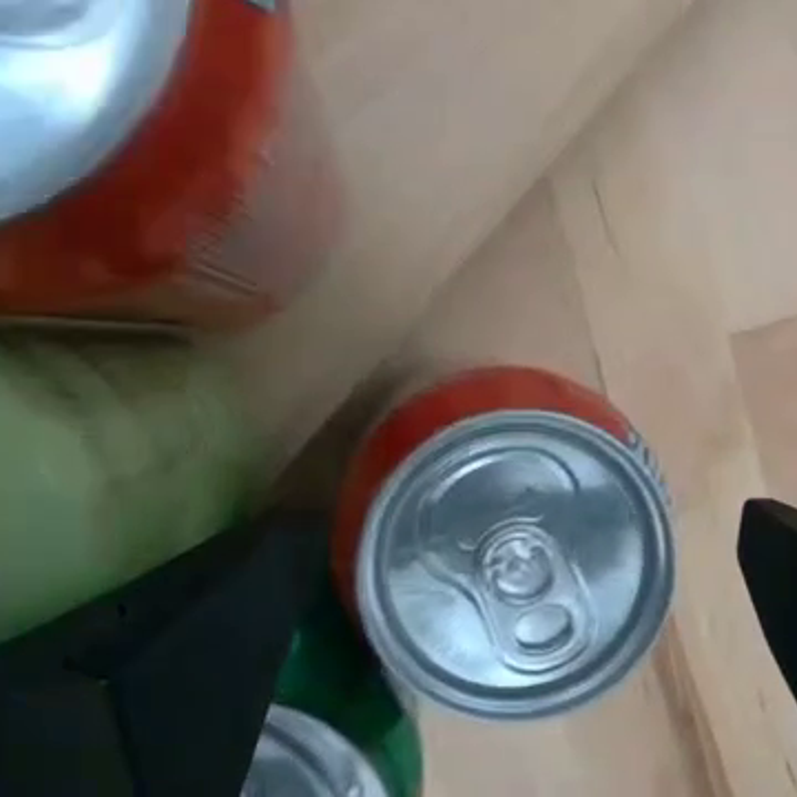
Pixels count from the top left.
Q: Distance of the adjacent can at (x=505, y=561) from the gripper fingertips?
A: About 11 millimetres straight-line.
